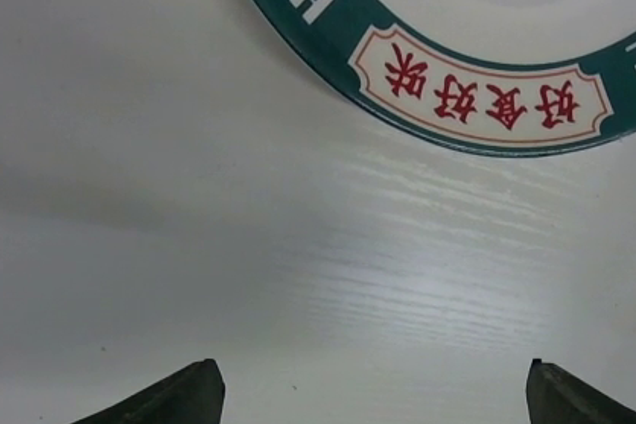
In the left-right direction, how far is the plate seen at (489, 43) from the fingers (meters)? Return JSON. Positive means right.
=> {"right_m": 0.033}
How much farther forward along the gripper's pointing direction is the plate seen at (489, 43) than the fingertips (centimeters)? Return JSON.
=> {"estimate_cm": 7.9}
